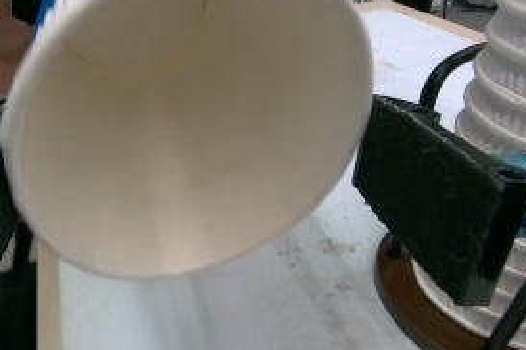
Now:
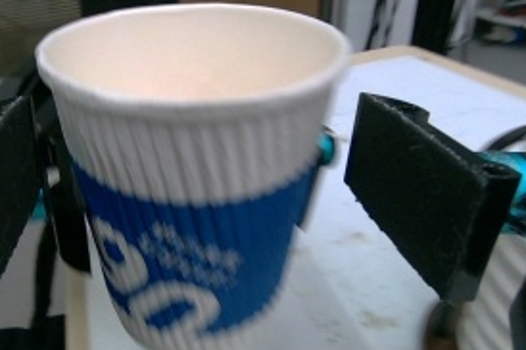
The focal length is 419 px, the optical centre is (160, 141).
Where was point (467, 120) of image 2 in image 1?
hidden
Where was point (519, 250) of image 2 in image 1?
hidden
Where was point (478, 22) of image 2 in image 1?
out of view
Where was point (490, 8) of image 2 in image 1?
out of view
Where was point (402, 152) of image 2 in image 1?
on the gripper
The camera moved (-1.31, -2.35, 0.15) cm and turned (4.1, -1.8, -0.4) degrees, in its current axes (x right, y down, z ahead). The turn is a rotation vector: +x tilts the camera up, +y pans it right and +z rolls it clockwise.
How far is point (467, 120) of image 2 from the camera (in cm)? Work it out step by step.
Match in image 1: hidden, so can't triangulate
Estimated depth ≈ 44.9 cm
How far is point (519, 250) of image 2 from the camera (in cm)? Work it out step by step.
Match in image 1: hidden, so can't triangulate
Estimated depth ≈ 17.5 cm
